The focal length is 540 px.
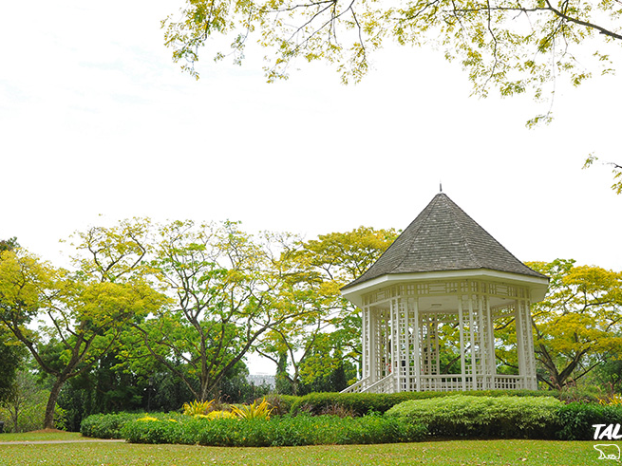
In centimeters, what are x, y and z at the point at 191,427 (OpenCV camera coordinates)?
(-240, 391, 1094)

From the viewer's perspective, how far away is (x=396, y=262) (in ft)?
50.1

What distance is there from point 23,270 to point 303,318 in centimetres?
1116

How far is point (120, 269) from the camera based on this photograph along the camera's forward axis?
24.7m

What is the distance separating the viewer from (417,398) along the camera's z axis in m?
12.9

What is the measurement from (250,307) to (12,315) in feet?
30.3

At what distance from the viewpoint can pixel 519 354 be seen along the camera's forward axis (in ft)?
49.8

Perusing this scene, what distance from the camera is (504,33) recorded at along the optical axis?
9.91 m

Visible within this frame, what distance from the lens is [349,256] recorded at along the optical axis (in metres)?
24.3

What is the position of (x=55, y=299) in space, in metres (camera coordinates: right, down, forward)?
(-10.03, 2.61, 21.53)

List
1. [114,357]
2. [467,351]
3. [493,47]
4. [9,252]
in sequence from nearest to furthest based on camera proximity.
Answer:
[493,47], [9,252], [467,351], [114,357]

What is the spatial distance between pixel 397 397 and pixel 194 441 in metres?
4.99

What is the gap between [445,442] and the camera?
950cm

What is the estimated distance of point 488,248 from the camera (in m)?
15.7

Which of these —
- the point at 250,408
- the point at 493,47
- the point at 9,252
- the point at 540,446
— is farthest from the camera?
the point at 9,252

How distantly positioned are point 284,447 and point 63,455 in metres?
3.87

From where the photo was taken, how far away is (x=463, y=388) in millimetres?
13662

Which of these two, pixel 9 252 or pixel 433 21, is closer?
pixel 433 21

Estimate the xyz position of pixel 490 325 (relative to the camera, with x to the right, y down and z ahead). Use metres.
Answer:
(4.88, 2.51, 14.61)

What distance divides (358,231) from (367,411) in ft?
40.0

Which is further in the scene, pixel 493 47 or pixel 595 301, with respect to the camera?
pixel 595 301

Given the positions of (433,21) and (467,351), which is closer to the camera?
(433,21)

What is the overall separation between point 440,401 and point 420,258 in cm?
502
